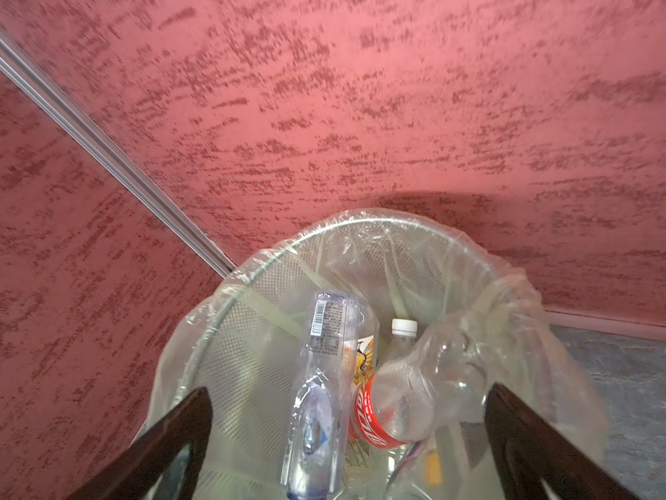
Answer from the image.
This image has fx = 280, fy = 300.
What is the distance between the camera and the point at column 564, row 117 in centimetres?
approximately 22.3 cm

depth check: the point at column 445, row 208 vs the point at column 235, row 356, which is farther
the point at column 445, row 208

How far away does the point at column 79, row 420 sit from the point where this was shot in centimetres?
approximately 55.8 cm

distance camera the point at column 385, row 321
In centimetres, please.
approximately 37.9 cm

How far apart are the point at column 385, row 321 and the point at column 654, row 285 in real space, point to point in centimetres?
approximately 31.9 cm

